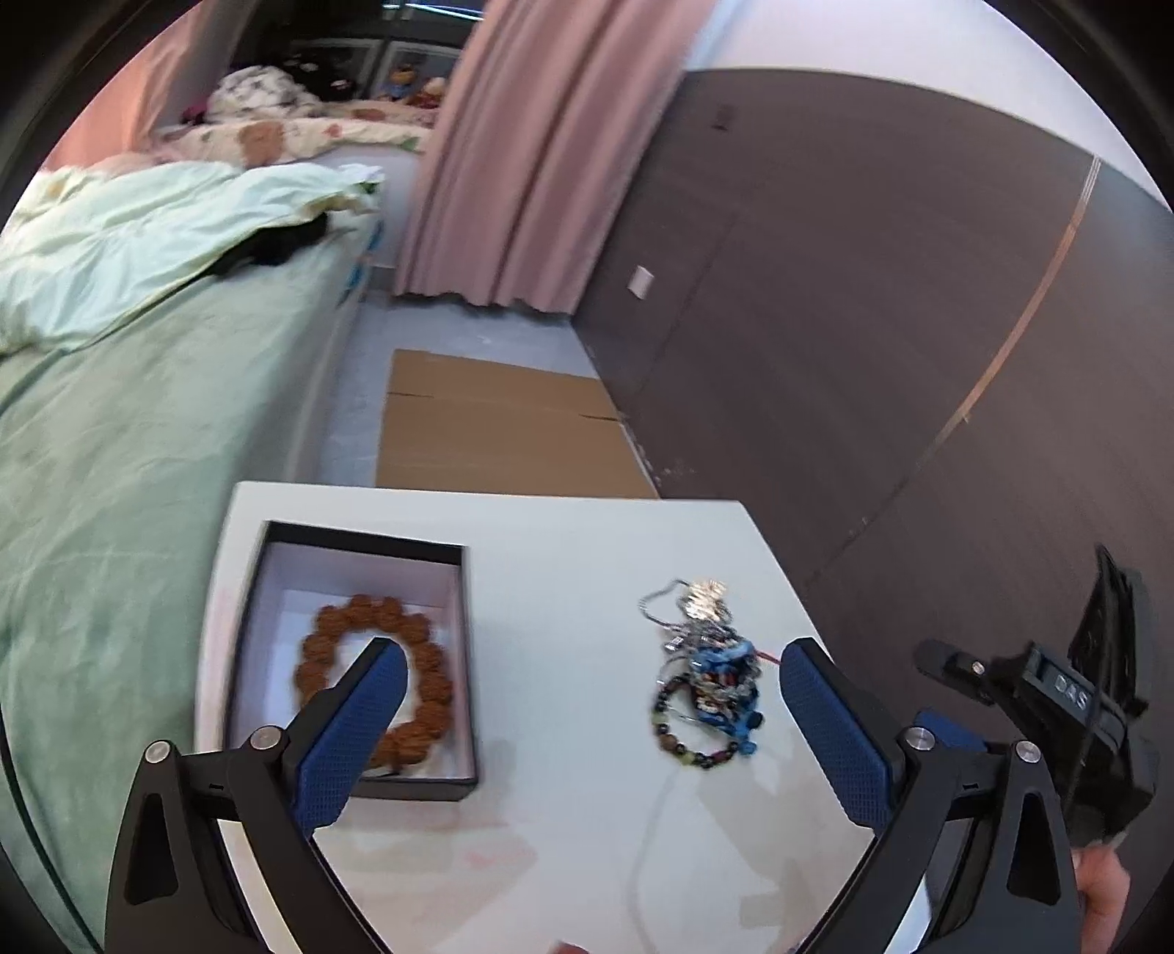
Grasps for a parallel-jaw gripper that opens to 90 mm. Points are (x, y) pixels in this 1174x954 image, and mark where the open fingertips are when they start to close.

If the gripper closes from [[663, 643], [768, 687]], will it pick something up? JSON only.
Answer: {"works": true}

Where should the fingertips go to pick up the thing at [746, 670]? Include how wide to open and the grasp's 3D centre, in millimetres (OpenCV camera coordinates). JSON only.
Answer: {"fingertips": [[671, 655], [762, 696]], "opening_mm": 74, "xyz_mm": [85, 110, 277]}

